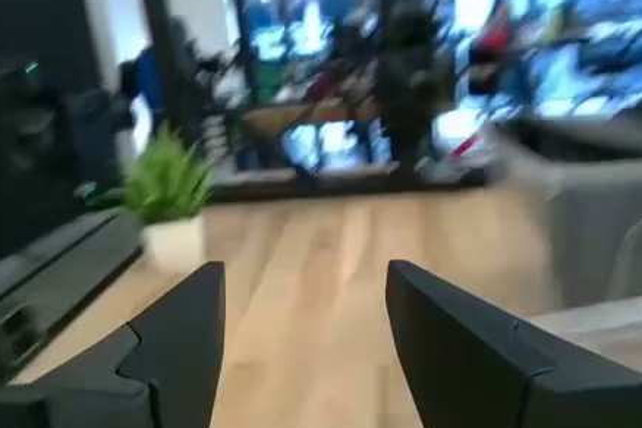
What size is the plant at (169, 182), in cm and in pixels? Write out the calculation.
Real size ≈ 10.9 cm
Opposite edges: (144, 222), (193, 148)
Apparent size = √((193 − 144)² + (222 − 148)²) = 89 px
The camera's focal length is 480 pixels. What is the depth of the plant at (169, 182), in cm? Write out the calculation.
Depth = focal length × real size / apparent size = 480 × 10.9 / 89 = 58.8 cm
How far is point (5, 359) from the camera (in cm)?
42.3
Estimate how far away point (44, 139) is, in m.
0.812
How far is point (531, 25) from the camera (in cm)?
438.7
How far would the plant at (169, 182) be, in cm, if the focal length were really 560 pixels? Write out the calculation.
Depth = focal length × real size / apparent size = 560 × 10.9 / 89 = 68.6 cm
